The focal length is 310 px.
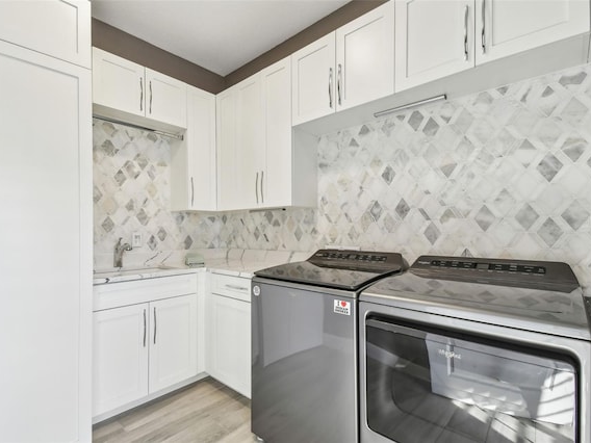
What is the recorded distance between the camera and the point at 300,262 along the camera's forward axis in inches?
83.8

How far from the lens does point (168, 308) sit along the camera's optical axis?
2186mm

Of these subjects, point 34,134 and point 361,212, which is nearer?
point 34,134

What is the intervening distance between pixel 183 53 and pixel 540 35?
2446mm

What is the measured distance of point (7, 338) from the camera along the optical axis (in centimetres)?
139

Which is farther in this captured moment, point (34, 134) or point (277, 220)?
point (277, 220)

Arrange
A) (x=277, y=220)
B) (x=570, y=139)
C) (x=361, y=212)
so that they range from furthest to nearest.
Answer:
(x=277, y=220)
(x=361, y=212)
(x=570, y=139)

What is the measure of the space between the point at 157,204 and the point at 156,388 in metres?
1.45

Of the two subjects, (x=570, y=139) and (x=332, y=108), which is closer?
(x=570, y=139)

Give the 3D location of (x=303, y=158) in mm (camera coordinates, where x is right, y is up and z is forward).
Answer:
(55, 466, 2274)

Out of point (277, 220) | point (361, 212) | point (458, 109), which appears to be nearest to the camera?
point (458, 109)

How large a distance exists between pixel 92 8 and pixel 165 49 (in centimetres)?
57

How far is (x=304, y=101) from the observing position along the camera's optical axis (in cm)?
207

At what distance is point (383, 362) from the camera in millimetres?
1262

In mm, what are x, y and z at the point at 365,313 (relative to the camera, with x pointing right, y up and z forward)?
(299, -394, 1322)

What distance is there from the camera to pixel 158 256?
2652 millimetres

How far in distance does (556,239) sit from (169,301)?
231 cm

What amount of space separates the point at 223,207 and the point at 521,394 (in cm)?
228

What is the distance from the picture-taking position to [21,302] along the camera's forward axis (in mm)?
1428

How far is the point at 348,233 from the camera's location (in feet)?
7.23

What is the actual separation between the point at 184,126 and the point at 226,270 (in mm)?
1268

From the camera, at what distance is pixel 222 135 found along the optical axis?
2.72m

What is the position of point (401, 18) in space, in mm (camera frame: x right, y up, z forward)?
(552, 1067, 1625)
